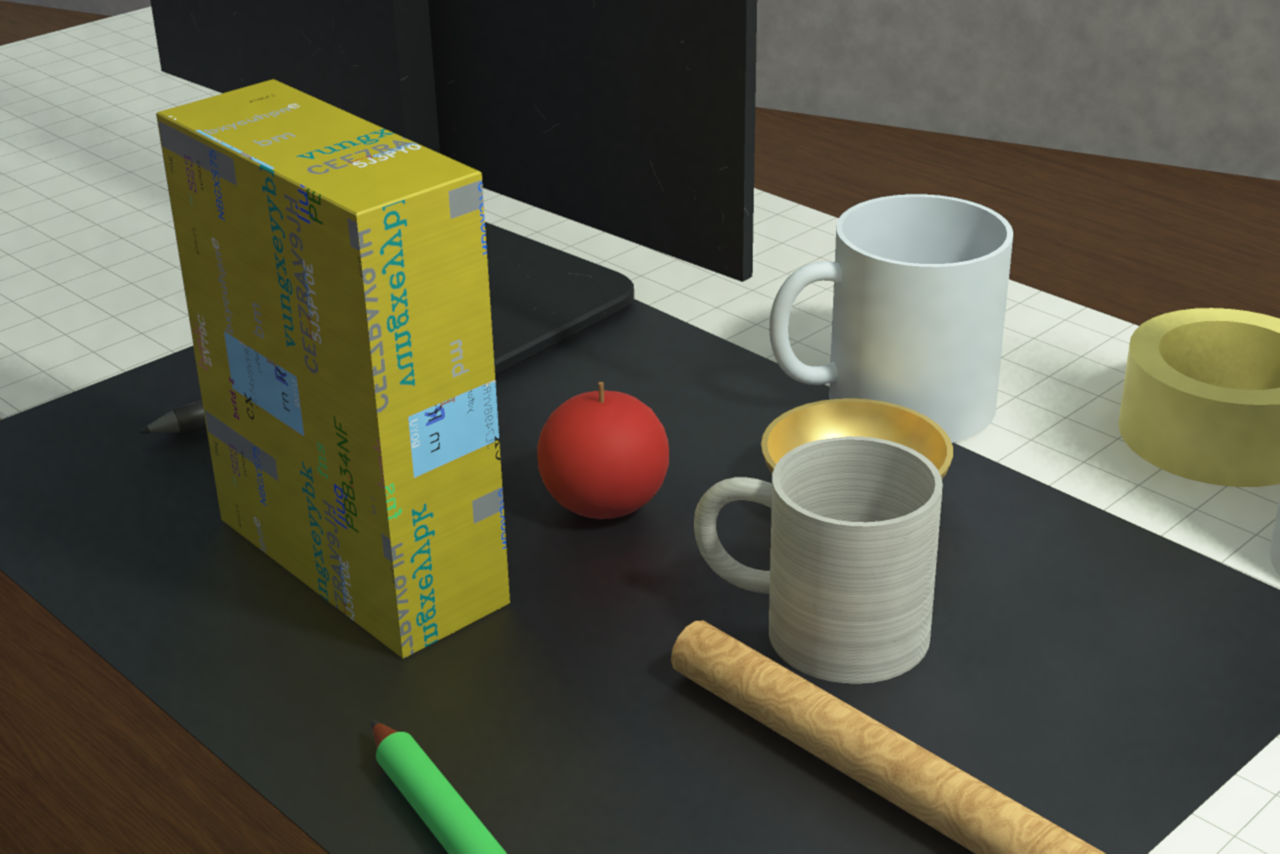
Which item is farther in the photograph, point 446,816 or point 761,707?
point 761,707

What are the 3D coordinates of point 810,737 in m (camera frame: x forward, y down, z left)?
(0.725, 0.125, -0.069)

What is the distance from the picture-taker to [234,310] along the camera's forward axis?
0.801 m

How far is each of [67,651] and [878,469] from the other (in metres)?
1.415

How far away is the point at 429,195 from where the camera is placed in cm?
71.1

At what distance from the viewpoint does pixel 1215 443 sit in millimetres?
903

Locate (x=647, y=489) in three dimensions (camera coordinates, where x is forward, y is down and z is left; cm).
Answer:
(87.3, 3.0, -0.4)

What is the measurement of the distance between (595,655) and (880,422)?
0.727ft

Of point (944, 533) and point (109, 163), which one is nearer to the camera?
point (944, 533)

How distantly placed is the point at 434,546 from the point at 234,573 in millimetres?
128

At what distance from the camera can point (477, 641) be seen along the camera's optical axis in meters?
0.810

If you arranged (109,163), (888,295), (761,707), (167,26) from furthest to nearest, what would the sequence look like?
(109,163) > (167,26) > (888,295) > (761,707)

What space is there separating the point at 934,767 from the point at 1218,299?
2146mm

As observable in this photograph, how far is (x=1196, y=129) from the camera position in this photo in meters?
3.079

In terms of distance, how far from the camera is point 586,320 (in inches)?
41.97

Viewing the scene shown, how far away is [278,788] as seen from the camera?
0.728 meters

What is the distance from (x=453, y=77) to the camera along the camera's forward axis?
3.324ft
